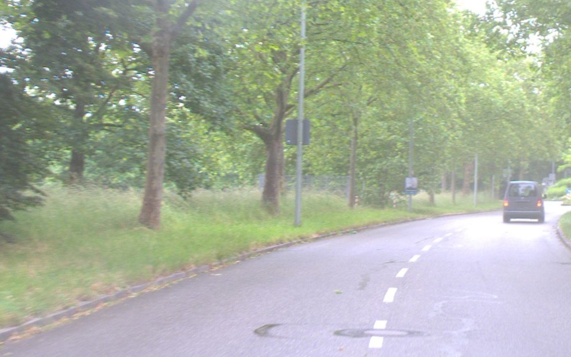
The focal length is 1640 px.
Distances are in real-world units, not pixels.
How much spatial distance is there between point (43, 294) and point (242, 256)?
45.1 ft

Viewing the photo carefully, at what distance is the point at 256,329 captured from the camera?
1628 cm

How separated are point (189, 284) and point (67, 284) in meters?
4.34

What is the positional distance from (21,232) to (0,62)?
9.33 ft

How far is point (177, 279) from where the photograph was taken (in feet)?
78.7

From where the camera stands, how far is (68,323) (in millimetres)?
17131

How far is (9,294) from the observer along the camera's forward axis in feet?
55.1

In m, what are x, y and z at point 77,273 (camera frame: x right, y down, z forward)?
(-2.59, 1.18, 20.52)

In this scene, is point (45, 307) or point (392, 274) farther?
point (392, 274)

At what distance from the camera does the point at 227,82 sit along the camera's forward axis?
2042 inches

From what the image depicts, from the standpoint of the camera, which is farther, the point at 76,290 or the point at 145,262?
the point at 145,262

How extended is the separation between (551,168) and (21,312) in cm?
5429

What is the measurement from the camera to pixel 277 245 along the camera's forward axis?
36469 mm

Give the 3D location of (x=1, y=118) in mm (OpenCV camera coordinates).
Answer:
(-4926, -1038, 28610)

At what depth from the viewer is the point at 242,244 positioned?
32535 mm

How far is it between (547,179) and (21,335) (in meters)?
55.1

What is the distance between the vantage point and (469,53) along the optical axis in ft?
233

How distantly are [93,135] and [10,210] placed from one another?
62.4 feet

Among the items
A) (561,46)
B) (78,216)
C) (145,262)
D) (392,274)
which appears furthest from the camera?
(561,46)

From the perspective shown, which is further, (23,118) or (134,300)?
(23,118)

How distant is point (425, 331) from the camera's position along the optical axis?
16.6 metres

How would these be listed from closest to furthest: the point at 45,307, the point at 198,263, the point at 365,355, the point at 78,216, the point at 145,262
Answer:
the point at 365,355, the point at 45,307, the point at 145,262, the point at 198,263, the point at 78,216

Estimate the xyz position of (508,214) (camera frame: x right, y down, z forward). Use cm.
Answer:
(945, 152, 6928)
